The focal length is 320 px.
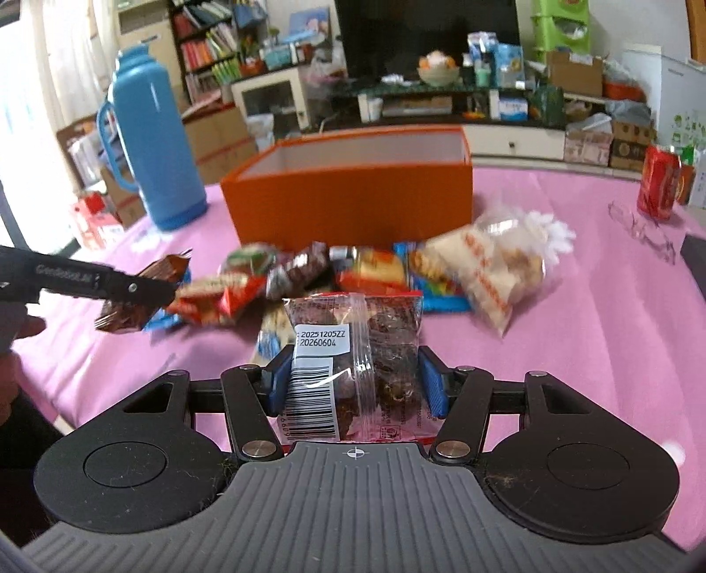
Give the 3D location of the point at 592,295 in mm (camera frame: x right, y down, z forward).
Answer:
(224, 19, 260)

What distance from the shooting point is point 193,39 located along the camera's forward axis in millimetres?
1745

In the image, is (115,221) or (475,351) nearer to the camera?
(475,351)

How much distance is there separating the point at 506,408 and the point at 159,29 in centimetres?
291.6

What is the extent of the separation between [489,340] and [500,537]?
0.226 meters

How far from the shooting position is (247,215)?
0.377m

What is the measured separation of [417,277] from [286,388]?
0.657 feet

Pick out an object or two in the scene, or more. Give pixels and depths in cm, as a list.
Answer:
- blue thermos flask (152,149): 46.6 cm
- red-and-orange biscuit packet (216,300): 29.1 cm
- orange box (353,194): 32.8 cm
- dark chocolate-coloured wrapper (302,269): 28.4 cm
- pink tablecloth (595,334): 22.5 cm

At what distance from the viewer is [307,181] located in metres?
0.330

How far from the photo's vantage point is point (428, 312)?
11.16 inches

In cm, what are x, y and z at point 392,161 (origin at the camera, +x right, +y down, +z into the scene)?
(4.7, -16.7, 46.1)

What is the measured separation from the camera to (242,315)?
1.038ft

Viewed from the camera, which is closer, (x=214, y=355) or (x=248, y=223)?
(x=214, y=355)

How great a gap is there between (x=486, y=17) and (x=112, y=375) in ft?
6.575

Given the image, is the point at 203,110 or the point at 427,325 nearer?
the point at 427,325

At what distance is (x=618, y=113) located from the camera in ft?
3.556

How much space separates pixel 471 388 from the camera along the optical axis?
84mm

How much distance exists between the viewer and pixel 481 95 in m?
1.413
